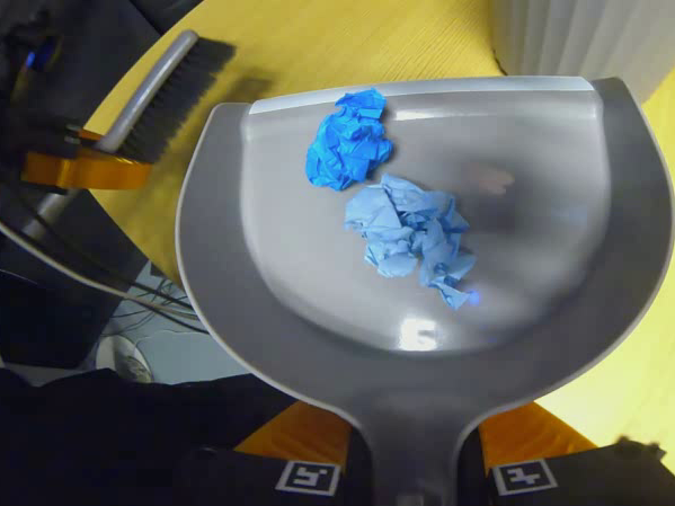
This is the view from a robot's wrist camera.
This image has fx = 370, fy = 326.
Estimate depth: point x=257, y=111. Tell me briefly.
0.187m, roughly.
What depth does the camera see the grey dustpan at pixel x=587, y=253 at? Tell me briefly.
0.119m from the camera.
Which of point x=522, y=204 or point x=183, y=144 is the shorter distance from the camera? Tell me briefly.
point x=522, y=204
